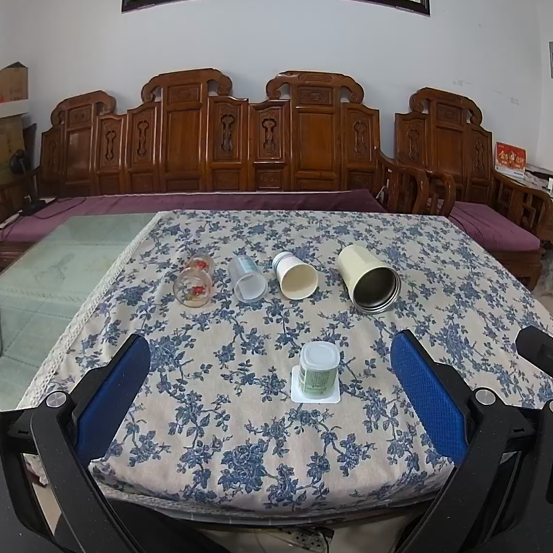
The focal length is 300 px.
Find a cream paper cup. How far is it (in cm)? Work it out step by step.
Location: (295, 278)
Edge pixels: (272, 265), (314, 291)
Size in the image = sqrt((314 - 272)**2 + (291 - 265)**2) = 49 px
Physical size ~ 9.2 cm
Depth = focal length * physical size / size in the image = 300 * 9.2 / 49 = 56.3 cm
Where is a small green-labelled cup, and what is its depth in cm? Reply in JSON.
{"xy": [317, 373], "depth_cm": 32.0}
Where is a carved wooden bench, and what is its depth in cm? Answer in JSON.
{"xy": [223, 134], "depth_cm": 149.5}
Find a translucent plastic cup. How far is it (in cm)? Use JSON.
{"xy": [247, 280], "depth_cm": 52.4}
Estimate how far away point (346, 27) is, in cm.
129.2
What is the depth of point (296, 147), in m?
1.506
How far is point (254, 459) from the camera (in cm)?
27.0
